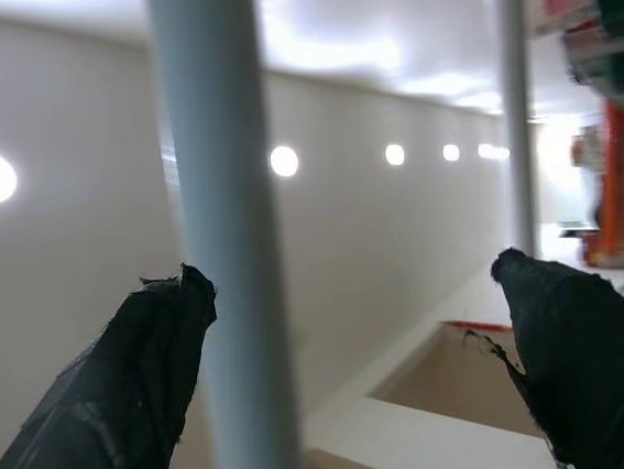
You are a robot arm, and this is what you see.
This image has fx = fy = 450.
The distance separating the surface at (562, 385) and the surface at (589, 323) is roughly 1.3 centimetres.
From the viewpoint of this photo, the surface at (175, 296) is 8.1 centimetres away.
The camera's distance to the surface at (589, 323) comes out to 6.9 centimetres.
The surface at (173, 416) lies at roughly 7.9 centimetres from the camera.
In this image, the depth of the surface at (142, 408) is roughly 7.0 centimetres.
